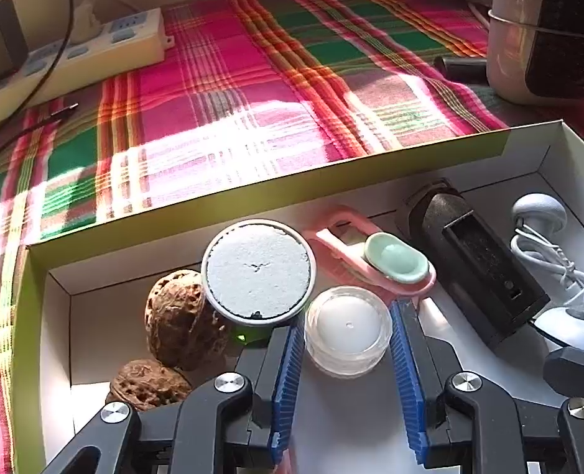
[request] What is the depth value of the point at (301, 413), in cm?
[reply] It's 11.6 cm away.
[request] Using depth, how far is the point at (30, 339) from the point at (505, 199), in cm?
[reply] Close to 20.7 cm.
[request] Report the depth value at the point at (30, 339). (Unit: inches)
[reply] Roughly 4.2 in.
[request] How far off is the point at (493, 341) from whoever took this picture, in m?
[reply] It's about 0.118 m away.
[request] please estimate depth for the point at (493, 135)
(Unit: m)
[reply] The camera is 0.141 m from the point at (493, 135).
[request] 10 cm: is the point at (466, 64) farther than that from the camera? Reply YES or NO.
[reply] YES
